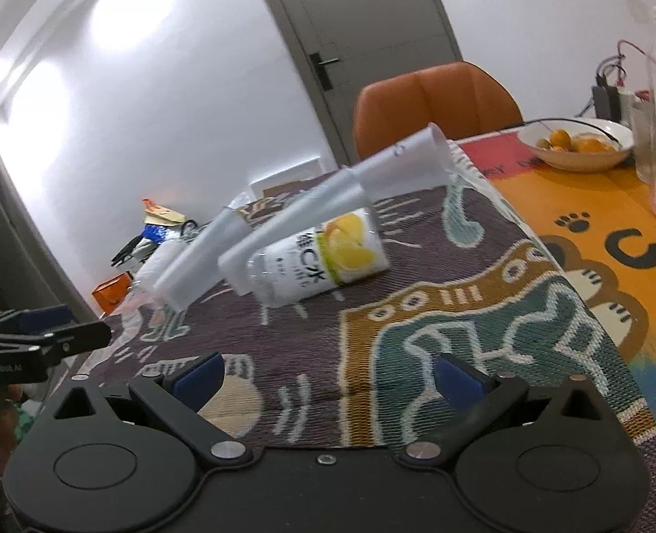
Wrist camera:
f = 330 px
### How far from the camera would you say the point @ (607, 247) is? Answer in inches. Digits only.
8.9

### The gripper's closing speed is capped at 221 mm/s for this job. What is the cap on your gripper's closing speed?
My gripper's closing speed is capped at 221 mm/s.

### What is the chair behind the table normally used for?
It is normally used for sitting on.

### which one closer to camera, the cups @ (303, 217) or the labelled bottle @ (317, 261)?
labelled bottle

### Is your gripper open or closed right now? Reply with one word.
Open

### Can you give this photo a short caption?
A robot gripper reaches over a table with a patterned cloth, clear plastic cups and a bottle with yellow fruit on its label.

